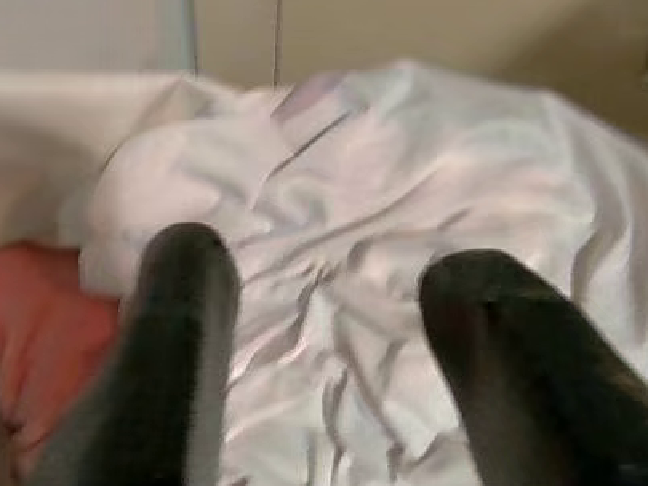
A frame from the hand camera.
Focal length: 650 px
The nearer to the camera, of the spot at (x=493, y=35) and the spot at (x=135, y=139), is the spot at (x=135, y=139).
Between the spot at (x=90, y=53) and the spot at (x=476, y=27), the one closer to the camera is the spot at (x=476, y=27).
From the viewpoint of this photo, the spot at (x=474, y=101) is 24.6 cm away.
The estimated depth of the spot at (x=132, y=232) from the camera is 22.6 cm.
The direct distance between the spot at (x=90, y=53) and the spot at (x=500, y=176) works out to 22.8 cm.
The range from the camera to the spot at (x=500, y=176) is 23.8 cm.
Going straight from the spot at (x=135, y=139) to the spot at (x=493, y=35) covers 16.9 cm.
